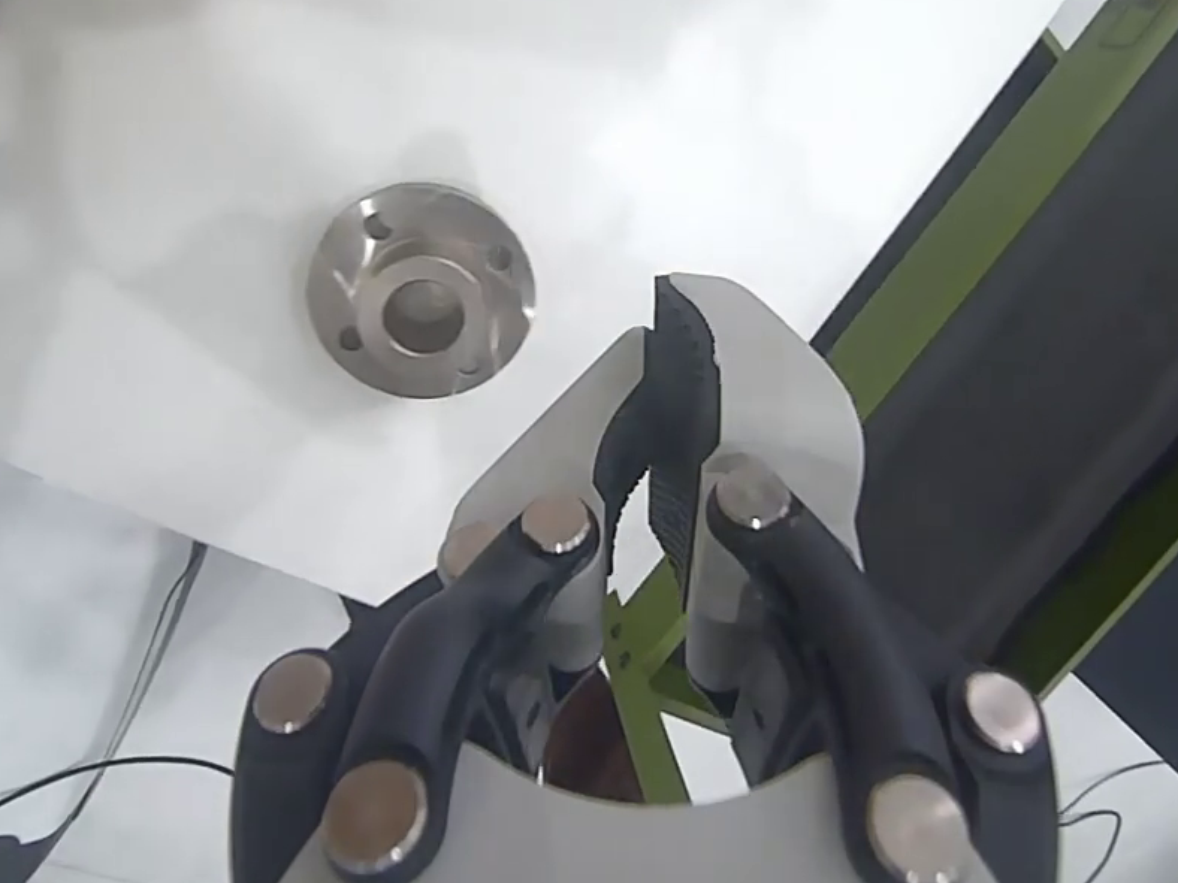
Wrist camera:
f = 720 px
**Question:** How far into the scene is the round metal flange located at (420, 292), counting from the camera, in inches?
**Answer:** 7.0in

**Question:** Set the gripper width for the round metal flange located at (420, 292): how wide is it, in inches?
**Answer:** 2.1in

